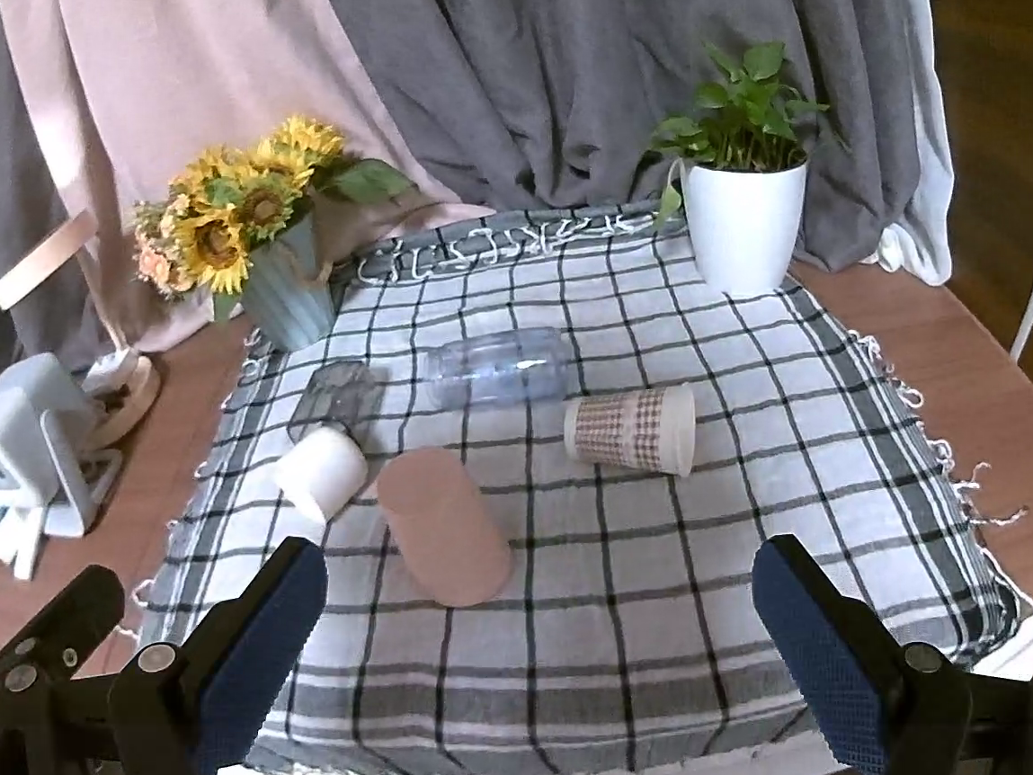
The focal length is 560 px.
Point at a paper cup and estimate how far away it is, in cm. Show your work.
Location: (643, 432)
Endpoints: (628, 466), (631, 392)
Apparent size = sqrt((631 - 628)^2 + (466 - 392)^2) = 74 px
Real size ≈ 5.5 cm
Depth = focal length * real size / apparent size = 560 * 5.5 / 74 = 41.6 cm
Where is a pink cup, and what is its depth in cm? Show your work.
Location: (448, 537)
Endpoints: (400, 551), (486, 505)
Apparent size = sqrt((486 - 400)^2 + (551 - 505)^2) = 98 px
Real size ≈ 6.2 cm
Depth = focal length * real size / apparent size = 560 * 6.2 / 98 = 35.4 cm
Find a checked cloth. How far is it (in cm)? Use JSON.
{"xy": [622, 650], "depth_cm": 32.4}
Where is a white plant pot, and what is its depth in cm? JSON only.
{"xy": [743, 220], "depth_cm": 51.4}
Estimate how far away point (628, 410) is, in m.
0.402
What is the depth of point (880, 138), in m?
0.480
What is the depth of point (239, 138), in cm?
59.3
